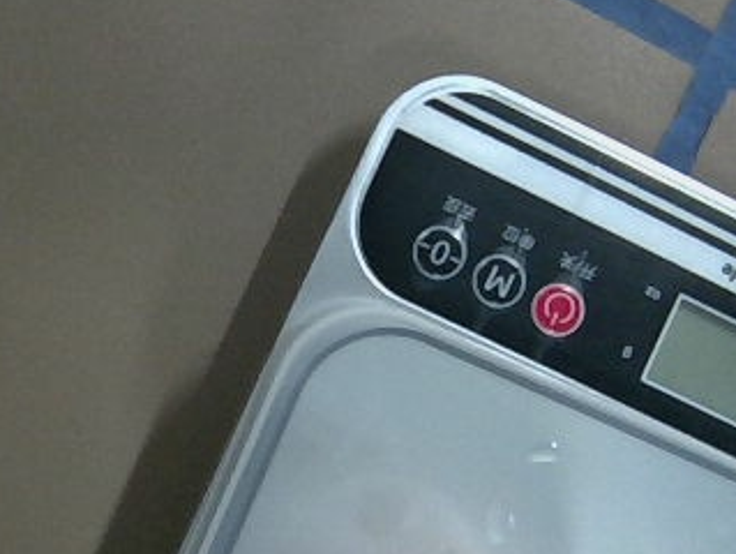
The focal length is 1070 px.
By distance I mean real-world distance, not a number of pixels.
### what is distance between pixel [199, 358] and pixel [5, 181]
Approximately 60 millimetres.

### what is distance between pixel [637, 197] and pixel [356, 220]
Approximately 63 millimetres.

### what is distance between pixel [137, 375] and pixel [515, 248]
Approximately 90 millimetres.

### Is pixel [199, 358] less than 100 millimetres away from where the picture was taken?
Nope.

